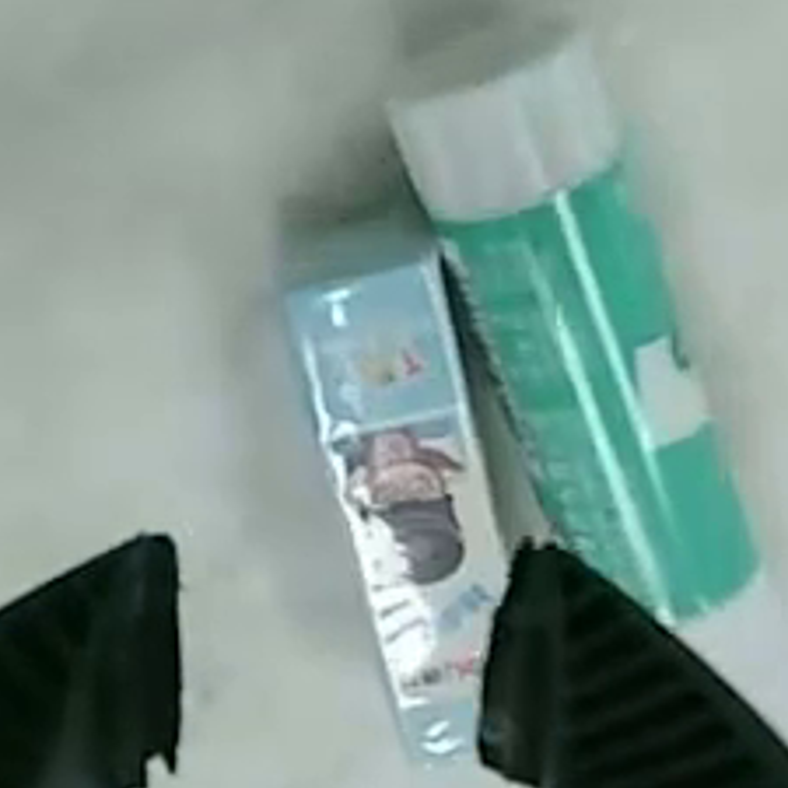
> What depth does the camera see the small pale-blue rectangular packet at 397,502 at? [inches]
6.4 inches.
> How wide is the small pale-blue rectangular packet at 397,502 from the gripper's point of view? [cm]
1.6 centimetres.
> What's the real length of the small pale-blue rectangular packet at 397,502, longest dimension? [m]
0.059 metres.
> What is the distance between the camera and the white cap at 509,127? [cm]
14.8 centimetres.
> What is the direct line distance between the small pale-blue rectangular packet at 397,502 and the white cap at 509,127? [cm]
4.0 centimetres.
